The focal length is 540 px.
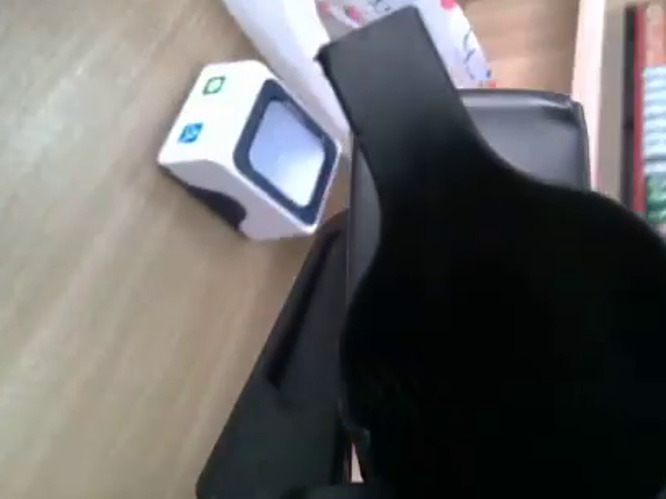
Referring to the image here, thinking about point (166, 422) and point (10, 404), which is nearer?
point (10, 404)

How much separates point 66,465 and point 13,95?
0.694 feet

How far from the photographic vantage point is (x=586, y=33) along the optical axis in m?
0.522

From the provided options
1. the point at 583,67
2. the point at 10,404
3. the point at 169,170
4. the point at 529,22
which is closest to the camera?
the point at 10,404

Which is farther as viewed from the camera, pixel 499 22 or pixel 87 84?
pixel 499 22

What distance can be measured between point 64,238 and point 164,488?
0.625ft

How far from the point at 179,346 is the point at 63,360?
8.7cm

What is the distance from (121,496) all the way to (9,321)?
141 millimetres

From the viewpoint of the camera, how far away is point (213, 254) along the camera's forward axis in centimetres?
43.5

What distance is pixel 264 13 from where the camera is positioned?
0.408 metres

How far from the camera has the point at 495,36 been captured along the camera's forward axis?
0.818 metres

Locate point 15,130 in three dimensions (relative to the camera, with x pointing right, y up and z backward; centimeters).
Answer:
(-16.9, 6.4, -30.8)

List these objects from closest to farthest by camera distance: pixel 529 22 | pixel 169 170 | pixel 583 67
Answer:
pixel 169 170 < pixel 583 67 < pixel 529 22

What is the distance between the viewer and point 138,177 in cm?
37.4

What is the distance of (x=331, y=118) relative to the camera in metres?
0.465

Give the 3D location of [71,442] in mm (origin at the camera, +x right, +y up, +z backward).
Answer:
(-154, -115, -335)

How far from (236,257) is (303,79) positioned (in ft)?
0.509

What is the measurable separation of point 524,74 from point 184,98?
0.527m

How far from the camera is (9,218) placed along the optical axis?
30.6 centimetres

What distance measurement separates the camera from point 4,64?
0.995 ft

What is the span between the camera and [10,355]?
1.006 feet

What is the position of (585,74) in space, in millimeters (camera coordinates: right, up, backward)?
(238, 166, -485)

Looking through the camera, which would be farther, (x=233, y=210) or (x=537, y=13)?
(x=537, y=13)
